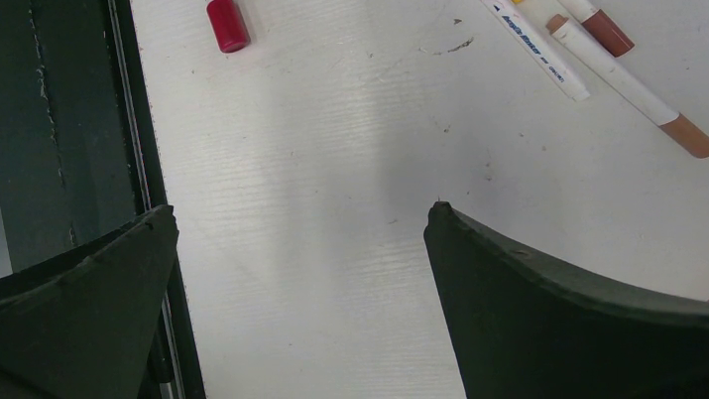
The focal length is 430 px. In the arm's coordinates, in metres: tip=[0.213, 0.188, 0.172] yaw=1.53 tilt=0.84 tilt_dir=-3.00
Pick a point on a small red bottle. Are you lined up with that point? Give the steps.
Small red bottle: at (225, 19)
Going straight down, the gripper lands at: (347, 177)
Offset right in the picture: about -0.083 m
Offset up in the picture: about 0.110 m
Picture right, in the arm's axes = (cos(yaw), sin(yaw)) = (cos(1.53), sin(1.53)) = (0.041, 0.999)
Picture up, in the arm's axes = (-sin(yaw), cos(yaw)) = (-0.999, 0.041)
Move = offset right * picture right + offset up * picture up = -0.083 * (0.041, 0.999) + 0.110 * (-0.999, 0.041) = (-0.113, -0.078) m
New position = tip + move = (0.213, 0.188) + (-0.113, -0.078) = (0.100, 0.110) m
Length of the move = sqrt((-0.113)^2 + (-0.078)^2) = 0.137 m
Lined up (within 0.02 m)? 0.137 >= 0.02, so no
